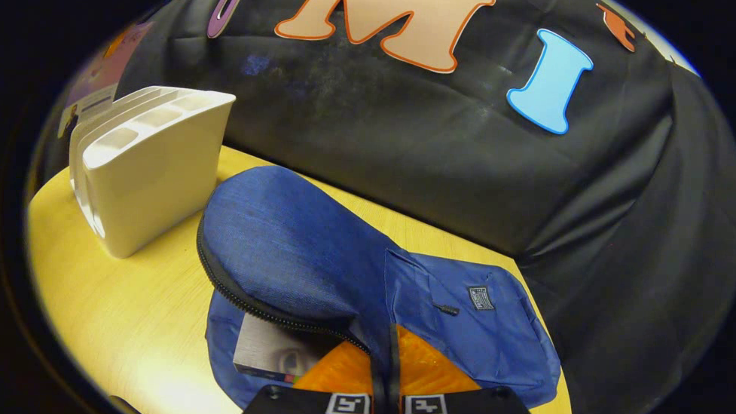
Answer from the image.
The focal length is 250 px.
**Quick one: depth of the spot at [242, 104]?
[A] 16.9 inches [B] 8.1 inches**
[A] 16.9 inches

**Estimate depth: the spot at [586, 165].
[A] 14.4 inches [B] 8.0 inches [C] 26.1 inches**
[A] 14.4 inches

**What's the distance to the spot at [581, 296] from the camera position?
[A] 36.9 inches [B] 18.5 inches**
[B] 18.5 inches

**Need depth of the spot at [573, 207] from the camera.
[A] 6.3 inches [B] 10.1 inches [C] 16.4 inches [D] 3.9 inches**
[C] 16.4 inches

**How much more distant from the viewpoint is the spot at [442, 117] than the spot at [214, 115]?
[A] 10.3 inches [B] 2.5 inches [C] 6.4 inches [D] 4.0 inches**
[C] 6.4 inches

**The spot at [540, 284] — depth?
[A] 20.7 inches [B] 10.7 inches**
[A] 20.7 inches

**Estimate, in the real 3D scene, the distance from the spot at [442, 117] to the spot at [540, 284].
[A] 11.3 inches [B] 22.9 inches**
[B] 22.9 inches

